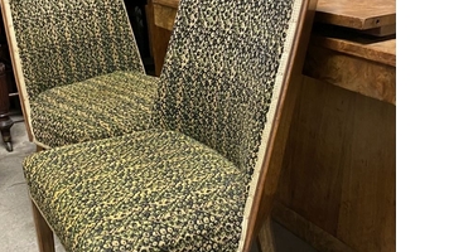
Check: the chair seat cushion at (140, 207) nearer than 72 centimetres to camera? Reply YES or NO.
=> NO.
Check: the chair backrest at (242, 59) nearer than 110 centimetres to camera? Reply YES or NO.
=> NO.
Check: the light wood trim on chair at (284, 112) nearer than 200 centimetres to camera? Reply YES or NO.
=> YES.
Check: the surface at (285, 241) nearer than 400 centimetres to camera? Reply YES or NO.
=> YES.
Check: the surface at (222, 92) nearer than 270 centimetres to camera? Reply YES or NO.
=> YES.
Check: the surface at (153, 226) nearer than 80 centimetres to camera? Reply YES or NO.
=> NO.
